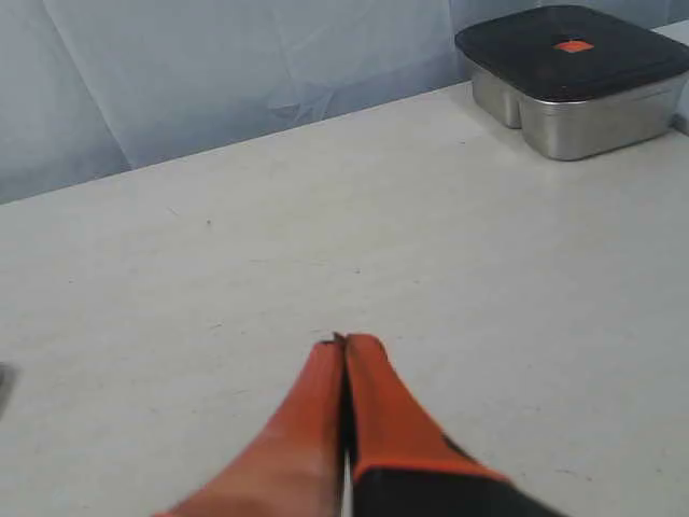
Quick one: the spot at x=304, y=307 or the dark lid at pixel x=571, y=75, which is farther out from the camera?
dark lid at pixel x=571, y=75
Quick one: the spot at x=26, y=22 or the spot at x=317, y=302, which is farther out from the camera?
spot at x=26, y=22
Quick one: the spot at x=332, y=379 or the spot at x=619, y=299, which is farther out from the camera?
spot at x=619, y=299
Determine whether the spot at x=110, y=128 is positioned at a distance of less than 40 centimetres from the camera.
No
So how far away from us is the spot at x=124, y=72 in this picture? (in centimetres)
65.4
